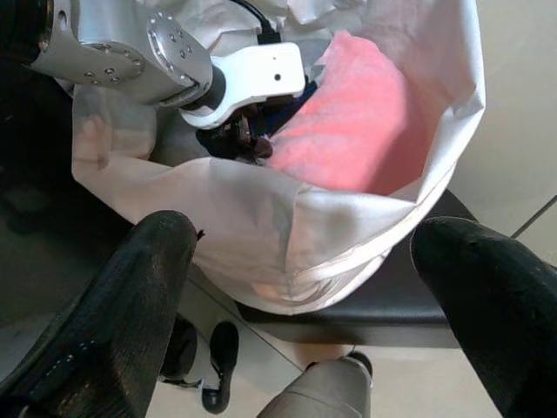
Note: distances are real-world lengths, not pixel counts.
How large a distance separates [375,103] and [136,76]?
27.8 cm

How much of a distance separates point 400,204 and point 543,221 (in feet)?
1.804

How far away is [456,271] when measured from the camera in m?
0.080

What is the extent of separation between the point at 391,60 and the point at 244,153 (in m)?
0.231

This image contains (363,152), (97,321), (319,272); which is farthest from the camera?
(363,152)

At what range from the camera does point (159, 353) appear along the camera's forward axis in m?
0.077

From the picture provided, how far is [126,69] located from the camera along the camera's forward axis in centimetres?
21.5

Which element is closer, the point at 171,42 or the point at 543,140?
the point at 171,42

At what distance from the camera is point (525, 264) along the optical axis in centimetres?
6.4

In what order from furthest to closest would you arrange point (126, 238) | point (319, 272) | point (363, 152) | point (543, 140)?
point (543, 140) > point (363, 152) > point (319, 272) > point (126, 238)

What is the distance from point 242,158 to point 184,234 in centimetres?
28.2

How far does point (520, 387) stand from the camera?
0.063m

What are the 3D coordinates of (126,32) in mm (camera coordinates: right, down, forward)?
(-88, -101, 202)

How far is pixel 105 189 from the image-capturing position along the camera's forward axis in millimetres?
275

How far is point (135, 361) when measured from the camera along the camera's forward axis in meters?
0.065

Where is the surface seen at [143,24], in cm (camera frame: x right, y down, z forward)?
(-8.3, -11.3, 21.6)

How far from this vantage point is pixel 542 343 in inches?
2.21

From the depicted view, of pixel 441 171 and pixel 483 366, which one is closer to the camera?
pixel 483 366

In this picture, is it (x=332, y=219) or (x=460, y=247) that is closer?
(x=460, y=247)

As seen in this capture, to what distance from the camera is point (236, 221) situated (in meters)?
0.278

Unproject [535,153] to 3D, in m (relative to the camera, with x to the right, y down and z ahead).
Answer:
(0.386, -0.078, 0.514)

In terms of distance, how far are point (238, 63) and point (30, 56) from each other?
155 millimetres

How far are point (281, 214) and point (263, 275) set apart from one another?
8.4 centimetres
